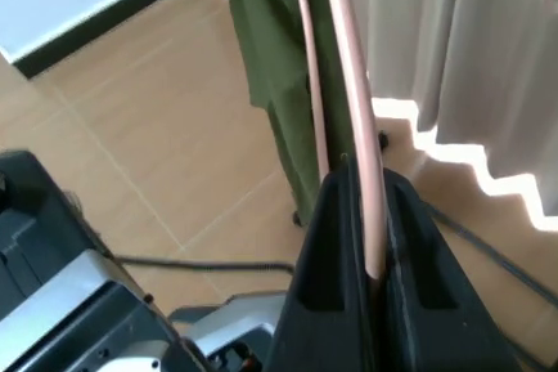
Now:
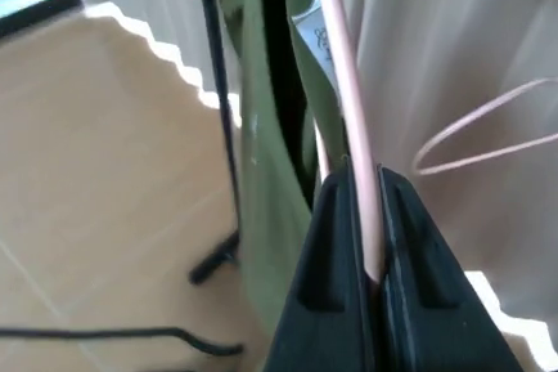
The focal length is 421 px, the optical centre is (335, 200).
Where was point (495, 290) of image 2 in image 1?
out of view
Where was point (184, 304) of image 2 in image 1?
[288, 242]
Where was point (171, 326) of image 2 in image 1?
[277, 261]
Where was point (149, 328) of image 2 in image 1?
[260, 263]
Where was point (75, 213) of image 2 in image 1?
[193, 162]
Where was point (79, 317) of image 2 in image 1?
[200, 251]
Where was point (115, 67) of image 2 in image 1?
[221, 32]
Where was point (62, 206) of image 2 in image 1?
[182, 157]
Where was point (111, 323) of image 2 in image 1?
[227, 257]
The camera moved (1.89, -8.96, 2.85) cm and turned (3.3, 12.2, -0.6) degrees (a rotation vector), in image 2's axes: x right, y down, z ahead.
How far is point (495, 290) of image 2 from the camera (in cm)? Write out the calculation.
Same point in image 1: out of view, so can't triangulate
Depth ≈ 113.9 cm
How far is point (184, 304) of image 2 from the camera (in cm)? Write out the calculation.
Same point in image 1: (288, 242)
Lens distortion: small
Without the rotation = (288, 242) rotated by (-3.3, -12.2, 0.6) degrees = (192, 268)
Parallax in y = 268 - 304 = -36 px
Pixels from centre = 268 - 200 = 68 px
Depth = (focal length * move down - pixels from centre * move ahead) / parallax = (421 * (-8.96) - 68 * 2.85) / (-36) = (-3772.16 - 193.8) / (-36) = -3965.96 / (-36) = 110.2 cm
